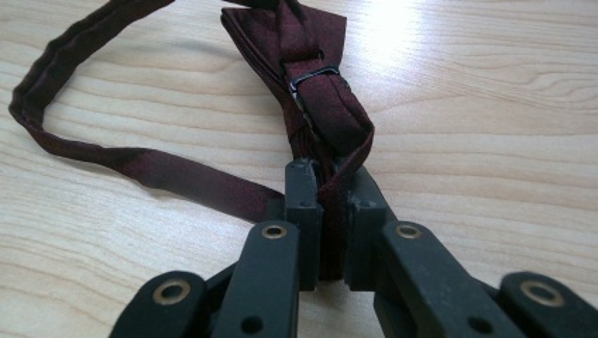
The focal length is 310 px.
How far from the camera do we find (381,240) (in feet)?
0.239

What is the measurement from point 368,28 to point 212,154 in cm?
11.3

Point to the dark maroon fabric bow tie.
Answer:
(310, 85)

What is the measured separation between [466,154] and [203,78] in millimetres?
125

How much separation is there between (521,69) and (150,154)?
0.589 ft

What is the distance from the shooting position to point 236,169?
0.377ft

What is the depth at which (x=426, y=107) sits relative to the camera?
0.471 feet

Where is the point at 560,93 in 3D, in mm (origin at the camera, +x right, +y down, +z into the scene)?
(129, -37, 150)

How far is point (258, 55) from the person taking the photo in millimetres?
112

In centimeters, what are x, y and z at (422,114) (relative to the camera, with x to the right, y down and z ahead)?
(5.7, -2.5, 14.1)

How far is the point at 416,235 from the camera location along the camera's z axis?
2.79 inches

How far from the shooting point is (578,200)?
0.121 meters

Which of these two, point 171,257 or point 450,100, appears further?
point 450,100

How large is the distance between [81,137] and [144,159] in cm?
5.4

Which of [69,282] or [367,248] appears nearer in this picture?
[367,248]

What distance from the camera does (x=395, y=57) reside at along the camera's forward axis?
16.0cm

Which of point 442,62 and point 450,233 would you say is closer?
point 450,233

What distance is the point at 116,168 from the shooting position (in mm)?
114
